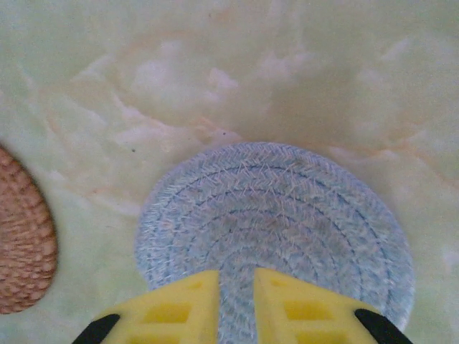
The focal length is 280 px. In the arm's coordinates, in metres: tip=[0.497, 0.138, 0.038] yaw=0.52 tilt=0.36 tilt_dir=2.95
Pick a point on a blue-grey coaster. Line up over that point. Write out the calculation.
Blue-grey coaster: pixel (272, 214)
Spot straight below the gripper: (248, 256)
Error right in the image ≈ 0.009 m
Error up in the image ≈ 0.018 m
Image right, in the arm's axes = (cos(yaw), sin(yaw)) = (cos(0.52), sin(0.52)) = (0.868, 0.497)
Image up, in the arm's axes = (-sin(yaw), cos(yaw)) = (-0.497, 0.868)
Move = error right × image right + error up × image up = 0.009 × (0.868, 0.497) + 0.018 × (-0.497, 0.868) = (-0.001, 0.020) m
New position = tip + move = (0.497, 0.138) + (-0.001, 0.020) = (0.496, 0.158) m
Length of the move = √((-0.001)² + 0.020²) = 0.02002 m
Lined up to begin with (within 0.02 m)? 0.02002 ≥ 0.02, so no
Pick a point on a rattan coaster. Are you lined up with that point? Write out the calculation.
Rattan coaster: pixel (21, 243)
Spot straight below the gripper: (248, 256)
Error right in the image ≈ -0.118 m
Error up in the image ≈ -0.006 m, after correcting for the viewing angle (in raw pixels, the point is above the landing spot)
Image right, in the arm's axes = (cos(yaw), sin(yaw)) = (cos(0.52), sin(0.52)) = (0.868, 0.497)
Image up, in the arm's axes = (-sin(yaw), cos(yaw)) = (-0.497, 0.868)
Move = error right × image right + error up × image up = -0.118 × (0.868, 0.497) + (-0.006) × (-0.497, 0.868) = (-0.099, -0.064) m
New position = tip + move = (0.497, 0.138) + (-0.099, -0.064) = (0.398, 0.074) m
Length of the move = √((-0.099)² + (-0.064)²) = 0.118 m
Lined up (within 0.02 m)? 0.118 ≥ 0.02, so no
